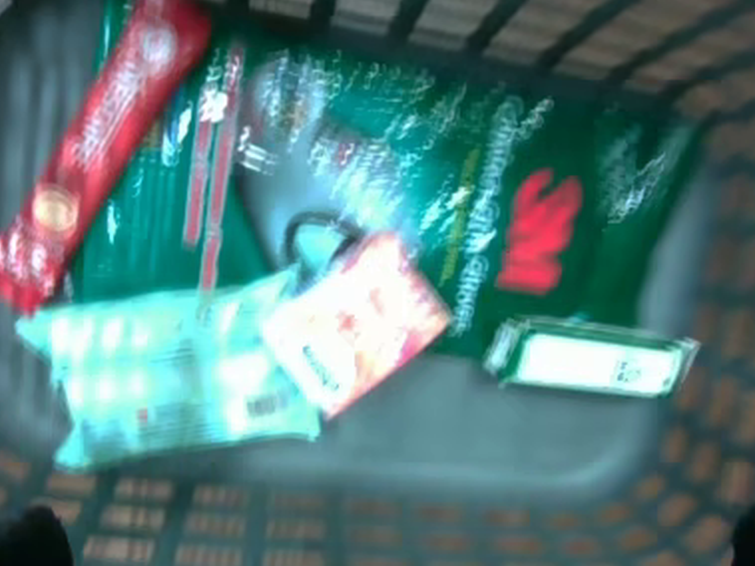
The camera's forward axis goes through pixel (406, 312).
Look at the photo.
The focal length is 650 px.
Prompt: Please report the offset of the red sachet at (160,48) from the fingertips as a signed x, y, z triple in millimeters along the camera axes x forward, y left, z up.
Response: (180, 104, 147)

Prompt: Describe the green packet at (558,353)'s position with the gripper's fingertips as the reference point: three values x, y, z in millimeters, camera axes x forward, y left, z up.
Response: (224, -76, 13)

